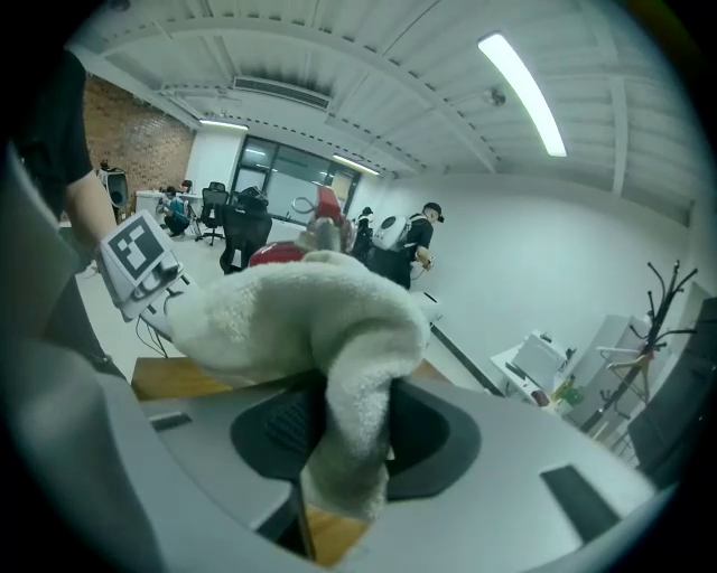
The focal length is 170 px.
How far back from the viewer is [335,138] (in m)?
3.160

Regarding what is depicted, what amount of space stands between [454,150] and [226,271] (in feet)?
12.031

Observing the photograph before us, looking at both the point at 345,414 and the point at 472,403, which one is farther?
the point at 345,414

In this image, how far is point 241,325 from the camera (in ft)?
0.228

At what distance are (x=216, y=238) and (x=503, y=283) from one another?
5.164 m

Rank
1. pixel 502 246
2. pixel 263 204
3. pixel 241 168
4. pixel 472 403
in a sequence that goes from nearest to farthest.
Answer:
pixel 472 403 < pixel 263 204 < pixel 502 246 < pixel 241 168

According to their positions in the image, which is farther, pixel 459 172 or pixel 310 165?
pixel 310 165

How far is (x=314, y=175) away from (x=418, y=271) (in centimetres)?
364.7

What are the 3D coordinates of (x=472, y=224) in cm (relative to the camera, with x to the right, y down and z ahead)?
(172.2, -89.6, 216.4)

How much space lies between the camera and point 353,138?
9.228 feet

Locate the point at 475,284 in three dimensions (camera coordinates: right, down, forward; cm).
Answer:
(162.6, 0.8, 204.2)

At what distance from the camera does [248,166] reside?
11.349 feet

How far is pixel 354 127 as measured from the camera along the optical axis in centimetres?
260.0

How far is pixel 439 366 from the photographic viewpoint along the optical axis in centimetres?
190.0

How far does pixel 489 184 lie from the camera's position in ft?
6.345

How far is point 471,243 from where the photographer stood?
2155 millimetres

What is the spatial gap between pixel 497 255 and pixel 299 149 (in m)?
4.922
